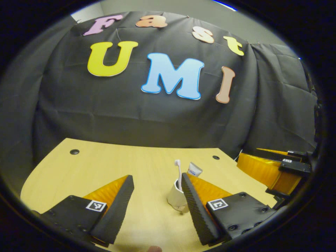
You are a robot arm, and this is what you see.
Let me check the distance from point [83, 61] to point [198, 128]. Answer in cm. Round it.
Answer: approx 101 centimetres
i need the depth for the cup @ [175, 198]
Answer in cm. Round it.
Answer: About 29 centimetres from the camera.
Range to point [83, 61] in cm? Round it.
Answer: Roughly 47 centimetres from the viewpoint.
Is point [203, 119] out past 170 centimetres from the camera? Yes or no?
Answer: no
